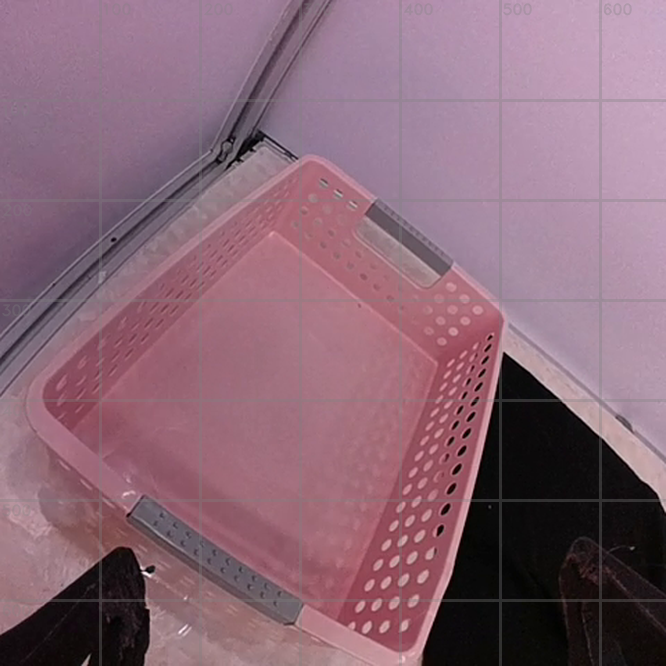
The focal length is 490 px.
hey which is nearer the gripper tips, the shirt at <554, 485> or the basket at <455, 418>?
basket
